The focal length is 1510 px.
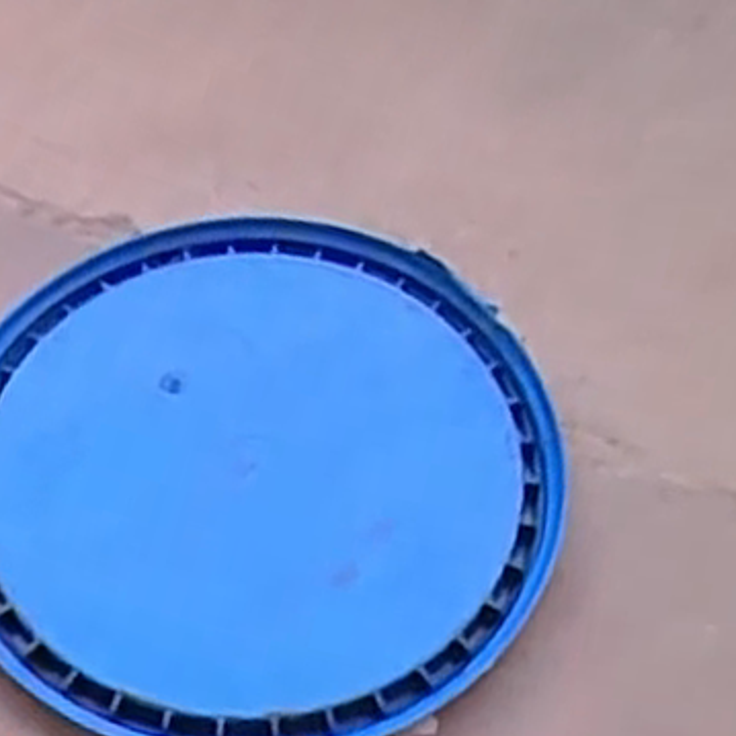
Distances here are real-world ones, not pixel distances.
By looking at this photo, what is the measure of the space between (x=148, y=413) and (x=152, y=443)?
1.5cm

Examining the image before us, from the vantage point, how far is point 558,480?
657 mm

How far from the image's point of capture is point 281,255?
702mm

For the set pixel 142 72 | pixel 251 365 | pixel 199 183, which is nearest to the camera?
pixel 251 365

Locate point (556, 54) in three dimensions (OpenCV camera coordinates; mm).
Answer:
(113, -187, 904)

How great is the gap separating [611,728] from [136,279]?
0.943ft

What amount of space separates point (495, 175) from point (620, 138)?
0.278 ft

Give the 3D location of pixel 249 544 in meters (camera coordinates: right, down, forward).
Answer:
(-0.049, 0.072, 0.622)

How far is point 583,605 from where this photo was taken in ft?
2.045

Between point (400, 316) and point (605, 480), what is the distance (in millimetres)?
118

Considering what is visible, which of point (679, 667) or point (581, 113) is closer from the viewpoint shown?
point (679, 667)

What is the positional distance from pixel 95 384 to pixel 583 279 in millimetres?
259

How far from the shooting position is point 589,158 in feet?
2.704

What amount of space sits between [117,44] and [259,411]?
0.321m

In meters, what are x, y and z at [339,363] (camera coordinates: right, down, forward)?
(-0.013, -0.002, 0.672)

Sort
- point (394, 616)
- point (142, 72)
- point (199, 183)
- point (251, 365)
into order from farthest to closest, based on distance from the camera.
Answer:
1. point (142, 72)
2. point (199, 183)
3. point (251, 365)
4. point (394, 616)

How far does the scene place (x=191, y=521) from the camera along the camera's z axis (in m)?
0.627

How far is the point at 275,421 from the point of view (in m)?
0.653

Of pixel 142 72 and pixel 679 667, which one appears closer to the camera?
pixel 679 667

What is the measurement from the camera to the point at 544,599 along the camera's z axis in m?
0.621

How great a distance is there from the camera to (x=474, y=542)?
24.71 inches

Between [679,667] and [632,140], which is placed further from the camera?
[632,140]

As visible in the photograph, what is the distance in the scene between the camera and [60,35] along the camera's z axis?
874 millimetres
